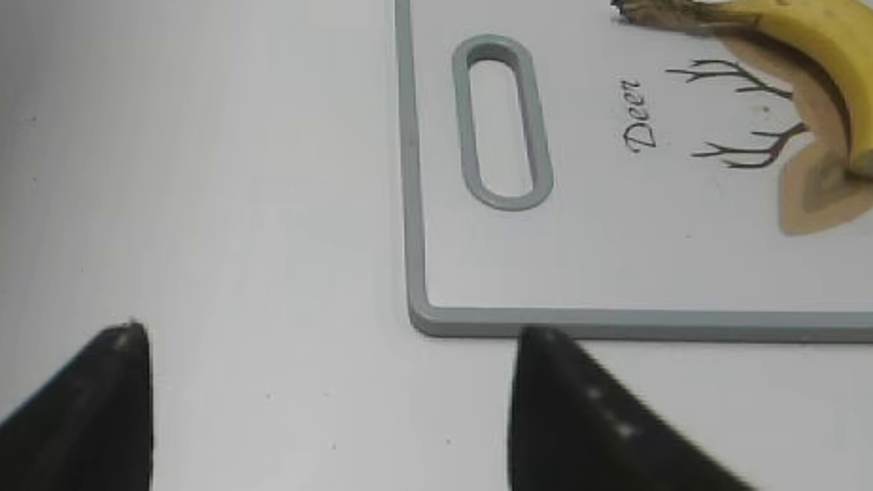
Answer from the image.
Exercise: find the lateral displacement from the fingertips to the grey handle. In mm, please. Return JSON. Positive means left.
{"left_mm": -93}
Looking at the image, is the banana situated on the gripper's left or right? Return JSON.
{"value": "right"}
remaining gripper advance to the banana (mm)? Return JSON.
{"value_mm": 337}
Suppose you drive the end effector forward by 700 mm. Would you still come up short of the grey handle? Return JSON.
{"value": false}
